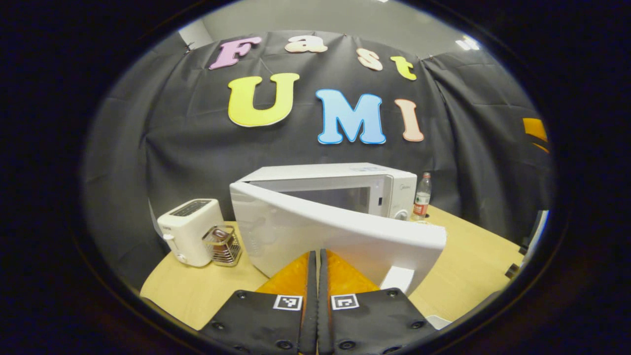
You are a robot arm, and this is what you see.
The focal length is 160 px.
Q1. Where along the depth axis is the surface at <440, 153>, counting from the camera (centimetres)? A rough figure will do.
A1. 82 cm

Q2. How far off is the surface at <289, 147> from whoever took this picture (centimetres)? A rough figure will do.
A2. 68 cm

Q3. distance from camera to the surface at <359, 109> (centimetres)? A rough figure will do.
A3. 72 cm

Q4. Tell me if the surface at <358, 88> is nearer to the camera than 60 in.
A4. Yes

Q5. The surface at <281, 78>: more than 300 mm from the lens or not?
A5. Yes

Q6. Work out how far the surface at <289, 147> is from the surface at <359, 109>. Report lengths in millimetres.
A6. 426 mm

